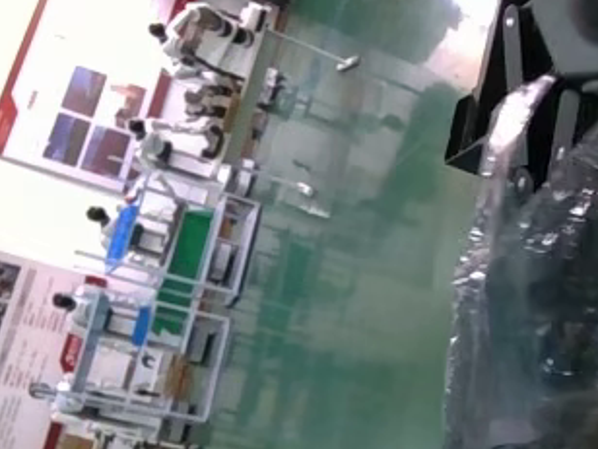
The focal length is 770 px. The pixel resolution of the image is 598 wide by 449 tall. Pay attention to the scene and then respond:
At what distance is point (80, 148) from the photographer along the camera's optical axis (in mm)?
7144

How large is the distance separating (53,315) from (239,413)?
90.46 inches

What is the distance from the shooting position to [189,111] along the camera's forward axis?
4.83 metres

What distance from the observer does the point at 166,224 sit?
257.29 inches

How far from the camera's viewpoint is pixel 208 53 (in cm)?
466.9

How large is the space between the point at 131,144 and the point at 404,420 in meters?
4.99

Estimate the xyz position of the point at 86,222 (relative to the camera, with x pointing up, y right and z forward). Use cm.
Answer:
(0.0, -183.1, 707.3)

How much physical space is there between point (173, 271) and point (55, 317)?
1.31 metres

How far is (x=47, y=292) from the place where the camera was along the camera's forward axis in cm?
687.7

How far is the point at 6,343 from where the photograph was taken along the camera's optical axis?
22.113 feet

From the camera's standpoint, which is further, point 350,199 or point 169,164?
point 169,164

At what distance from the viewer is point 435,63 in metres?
3.73

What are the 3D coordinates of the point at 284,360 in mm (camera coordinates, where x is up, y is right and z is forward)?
(-832, -81, 4679)

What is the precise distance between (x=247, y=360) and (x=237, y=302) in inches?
34.05

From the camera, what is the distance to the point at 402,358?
118.32 inches

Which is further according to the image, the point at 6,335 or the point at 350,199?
the point at 6,335

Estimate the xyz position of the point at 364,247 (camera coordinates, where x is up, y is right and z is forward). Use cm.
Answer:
(-12.1, 33.8, 390.4)

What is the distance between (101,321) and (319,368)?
2806 millimetres

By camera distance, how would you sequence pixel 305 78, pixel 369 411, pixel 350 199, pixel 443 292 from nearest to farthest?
1. pixel 443 292
2. pixel 369 411
3. pixel 350 199
4. pixel 305 78

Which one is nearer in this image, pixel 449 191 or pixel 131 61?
pixel 449 191

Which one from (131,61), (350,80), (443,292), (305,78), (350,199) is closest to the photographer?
(443,292)

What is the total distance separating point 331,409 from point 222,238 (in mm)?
3108

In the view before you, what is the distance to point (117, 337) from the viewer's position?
6334 millimetres
